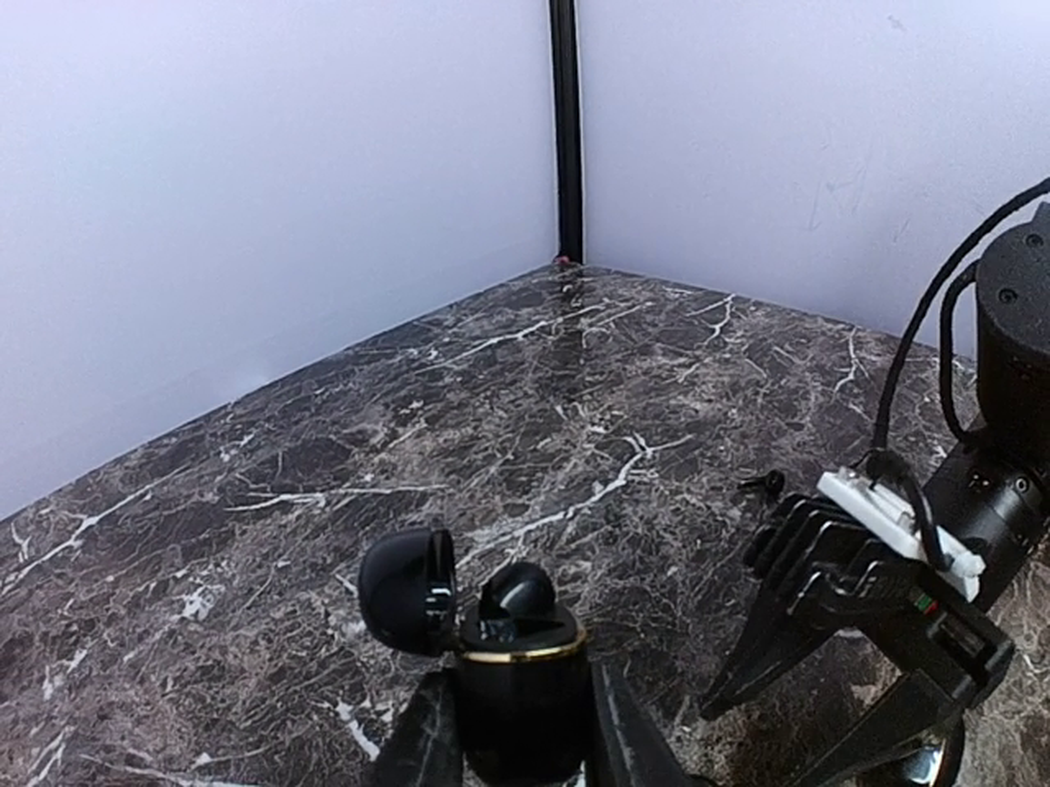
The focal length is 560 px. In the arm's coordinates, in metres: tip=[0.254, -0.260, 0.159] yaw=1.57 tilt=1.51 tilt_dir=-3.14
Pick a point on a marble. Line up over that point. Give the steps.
Marble: at (570, 418)
Where the gripper would land: (525, 694)
Error right in the image ≈ 0.037 m
Error up in the image ≈ 0.346 m
Image right, in the arm's axes = (cos(yaw), sin(yaw)) = (cos(1.57), sin(1.57)) = (0.001, 1.000)
Image up, in the arm's axes = (-sin(yaw), cos(yaw)) = (-1.000, 0.001)
Move = error right × image right + error up × image up = 0.037 × (0.001, 1.000) + 0.346 × (-1.000, 0.001) = (-0.346, 0.037) m
Goal = tip + move = (0.254, -0.260) + (-0.346, 0.037) = (-0.092, -0.223) m
Distance to move = √((-0.346)² + 0.037²) = 0.348 m
Lined up already (within 0.02 m)? 0.348 ≥ 0.02, so no
